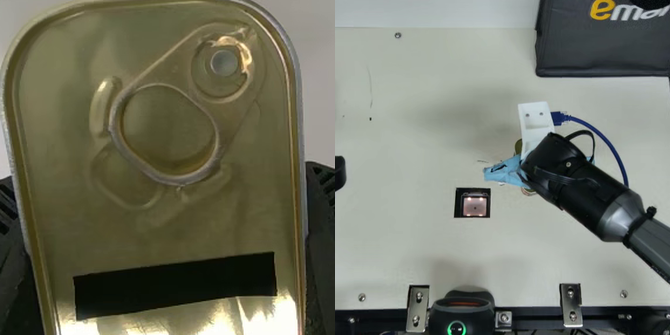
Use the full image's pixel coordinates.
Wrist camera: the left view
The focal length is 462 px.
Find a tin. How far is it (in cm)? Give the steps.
Position in the image: (157, 214)
Edge pixels: (21, 218), (305, 205)
Span in pixels = sqrt((305 - 21)^2 + (218 - 205)^2) = 284 px
Physical span: about 5.3 cm
Depth = focal length * physical span / span in pixels = 462 * 5.3 / 284 = 8.6 cm
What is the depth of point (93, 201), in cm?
8.5
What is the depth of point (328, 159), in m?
0.20
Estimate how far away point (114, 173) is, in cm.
8.5
